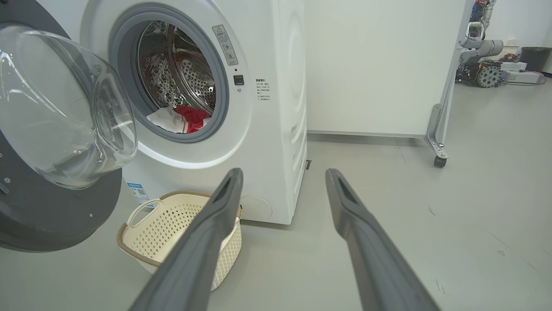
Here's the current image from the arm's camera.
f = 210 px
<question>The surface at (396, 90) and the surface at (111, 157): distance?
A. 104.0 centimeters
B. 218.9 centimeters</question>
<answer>A</answer>
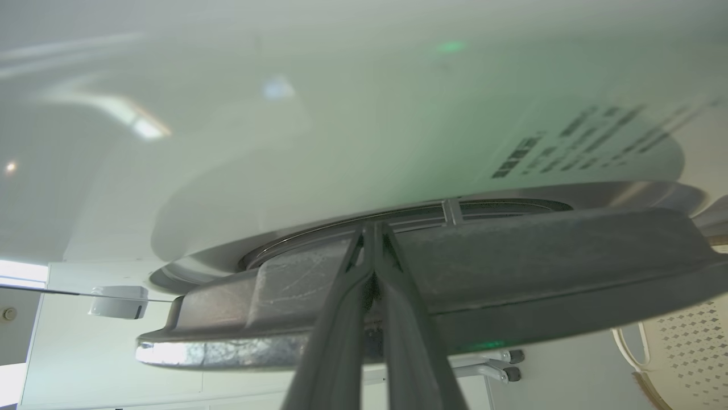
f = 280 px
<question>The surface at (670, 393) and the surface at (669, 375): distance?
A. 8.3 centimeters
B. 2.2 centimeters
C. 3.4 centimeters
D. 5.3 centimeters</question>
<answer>B</answer>
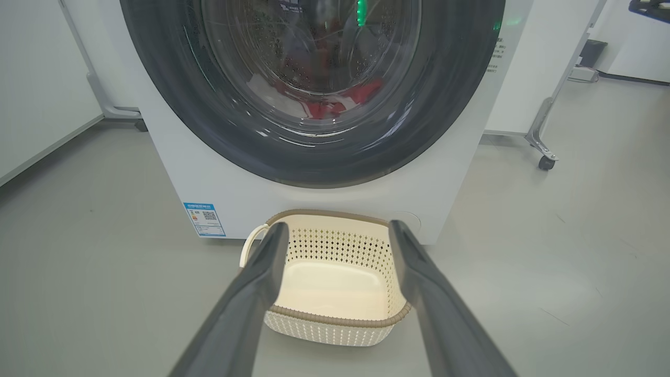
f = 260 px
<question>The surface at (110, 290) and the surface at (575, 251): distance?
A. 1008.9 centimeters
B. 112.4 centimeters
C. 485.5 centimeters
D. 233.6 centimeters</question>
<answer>B</answer>
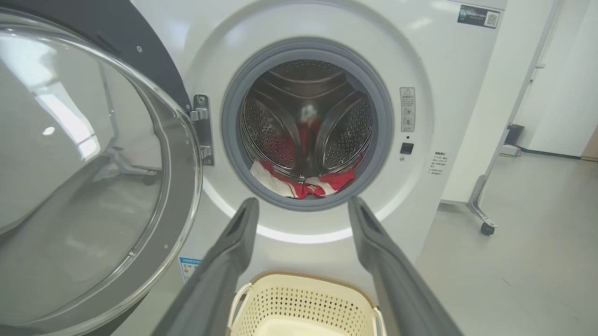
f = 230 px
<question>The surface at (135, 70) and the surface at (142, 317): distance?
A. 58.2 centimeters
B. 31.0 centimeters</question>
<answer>A</answer>
